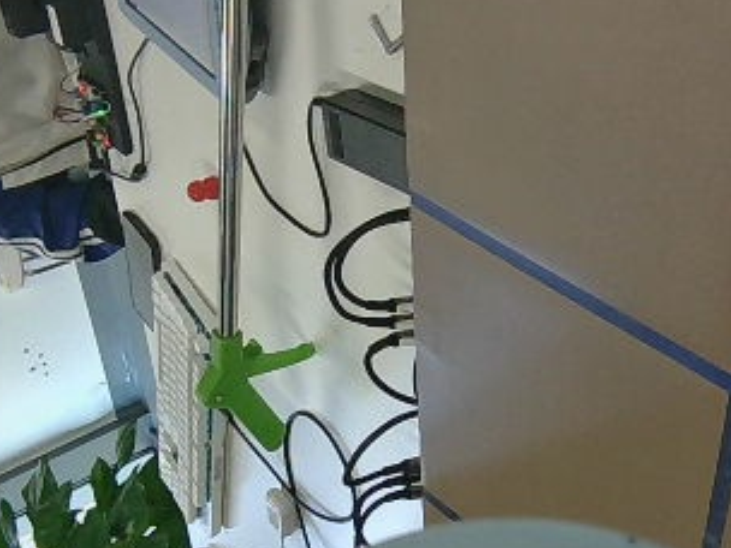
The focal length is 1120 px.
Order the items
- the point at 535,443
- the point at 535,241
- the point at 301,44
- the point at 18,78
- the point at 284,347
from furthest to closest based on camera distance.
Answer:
the point at 18,78 > the point at 284,347 > the point at 301,44 > the point at 535,443 > the point at 535,241

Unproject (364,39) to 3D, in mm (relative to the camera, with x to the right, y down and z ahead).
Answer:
(-1, -159, 779)

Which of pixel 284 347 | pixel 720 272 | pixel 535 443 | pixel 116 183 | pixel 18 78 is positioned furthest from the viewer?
pixel 18 78

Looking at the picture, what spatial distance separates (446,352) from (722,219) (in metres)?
0.255

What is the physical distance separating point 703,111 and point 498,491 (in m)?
0.324

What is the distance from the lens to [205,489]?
1.406 meters

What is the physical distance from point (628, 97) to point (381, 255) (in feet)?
1.228

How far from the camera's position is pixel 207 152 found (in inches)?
41.34

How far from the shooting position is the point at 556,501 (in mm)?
658

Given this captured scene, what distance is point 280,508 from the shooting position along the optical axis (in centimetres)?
124.2

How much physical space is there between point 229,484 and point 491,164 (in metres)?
0.893

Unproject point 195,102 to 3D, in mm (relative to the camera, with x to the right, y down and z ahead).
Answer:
(-153, -154, 1025)

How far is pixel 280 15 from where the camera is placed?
85.9cm

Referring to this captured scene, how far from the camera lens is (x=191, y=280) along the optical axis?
1.218 metres

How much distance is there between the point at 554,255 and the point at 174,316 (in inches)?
28.59

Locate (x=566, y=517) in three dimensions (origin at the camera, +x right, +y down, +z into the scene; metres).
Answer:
(0.120, 0.145, 0.658)

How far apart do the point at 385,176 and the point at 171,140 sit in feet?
1.345

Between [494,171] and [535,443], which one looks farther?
[535,443]

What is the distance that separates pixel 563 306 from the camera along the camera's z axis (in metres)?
0.585

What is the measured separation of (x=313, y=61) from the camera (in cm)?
84.4

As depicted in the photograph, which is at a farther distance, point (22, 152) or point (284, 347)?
point (22, 152)

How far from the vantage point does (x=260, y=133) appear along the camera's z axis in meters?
0.957

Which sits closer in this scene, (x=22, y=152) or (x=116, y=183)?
(x=116, y=183)
